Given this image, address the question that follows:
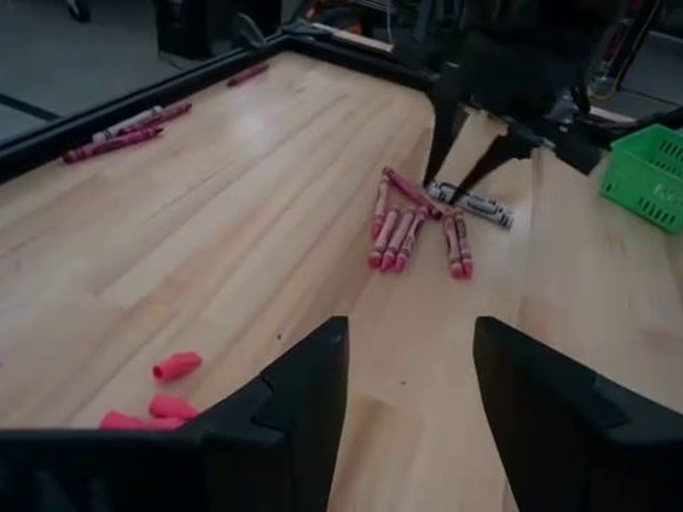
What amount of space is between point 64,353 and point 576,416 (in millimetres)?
263

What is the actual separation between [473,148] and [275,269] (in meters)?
0.320

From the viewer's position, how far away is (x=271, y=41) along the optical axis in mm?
654

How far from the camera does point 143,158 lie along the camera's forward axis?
1.336 feet

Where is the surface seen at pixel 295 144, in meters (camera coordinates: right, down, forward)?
(-0.046, -0.113, 0.472)

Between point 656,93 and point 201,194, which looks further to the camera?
point 656,93

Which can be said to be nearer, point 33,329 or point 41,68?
point 33,329

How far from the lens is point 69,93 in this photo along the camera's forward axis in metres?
2.288

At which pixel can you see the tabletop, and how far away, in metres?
[216,243], 0.337 metres

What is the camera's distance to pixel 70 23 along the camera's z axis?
2987mm

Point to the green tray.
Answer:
(670, 174)

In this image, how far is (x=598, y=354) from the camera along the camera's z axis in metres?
0.305

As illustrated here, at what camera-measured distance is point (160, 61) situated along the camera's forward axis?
2.748 meters

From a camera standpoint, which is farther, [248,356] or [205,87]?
[205,87]

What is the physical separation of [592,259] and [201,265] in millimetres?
327

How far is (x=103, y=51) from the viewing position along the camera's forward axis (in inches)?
107.87

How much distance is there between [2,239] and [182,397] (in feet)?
0.567

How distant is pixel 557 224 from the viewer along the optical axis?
43.0cm

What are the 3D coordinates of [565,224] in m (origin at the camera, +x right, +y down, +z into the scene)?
(0.218, -0.031, 0.433)
